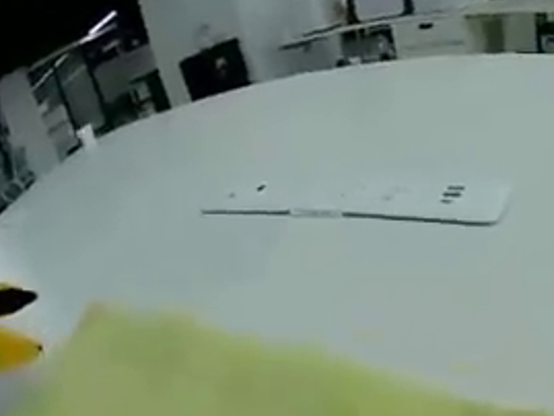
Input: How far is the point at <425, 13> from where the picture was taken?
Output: About 198.6 centimetres.
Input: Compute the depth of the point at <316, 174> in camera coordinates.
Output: About 42.5 centimetres.
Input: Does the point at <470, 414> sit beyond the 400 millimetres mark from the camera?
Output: No.
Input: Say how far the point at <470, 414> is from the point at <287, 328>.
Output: About 12.2 centimetres.
